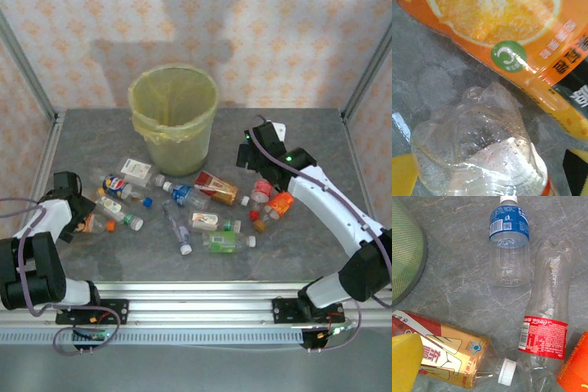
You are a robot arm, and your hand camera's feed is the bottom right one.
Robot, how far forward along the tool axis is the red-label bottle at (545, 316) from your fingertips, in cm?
~13.1 cm
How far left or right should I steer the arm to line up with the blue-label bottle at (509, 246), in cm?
left 1.6 cm
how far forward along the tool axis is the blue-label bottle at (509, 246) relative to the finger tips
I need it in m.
~0.204 m
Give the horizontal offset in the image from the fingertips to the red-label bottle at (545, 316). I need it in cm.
right 3.3 cm
